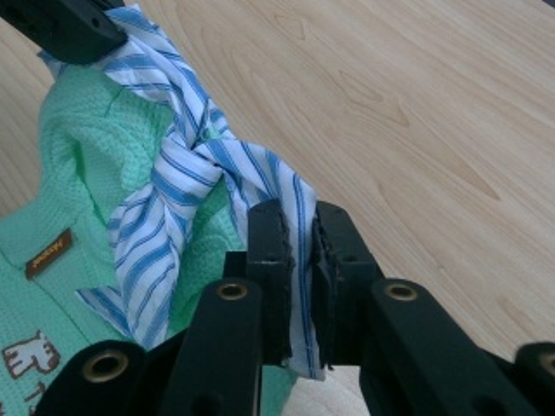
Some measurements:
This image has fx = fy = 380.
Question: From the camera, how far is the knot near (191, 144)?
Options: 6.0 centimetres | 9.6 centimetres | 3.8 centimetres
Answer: 9.6 centimetres

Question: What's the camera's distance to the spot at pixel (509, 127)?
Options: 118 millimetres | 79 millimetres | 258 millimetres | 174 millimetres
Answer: 258 millimetres

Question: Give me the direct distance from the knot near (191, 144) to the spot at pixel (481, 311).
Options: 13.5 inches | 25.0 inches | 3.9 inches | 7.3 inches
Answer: 7.3 inches

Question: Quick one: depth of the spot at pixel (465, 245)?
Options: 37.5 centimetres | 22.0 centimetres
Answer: 22.0 centimetres

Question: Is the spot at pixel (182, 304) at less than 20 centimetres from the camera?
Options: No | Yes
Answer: Yes

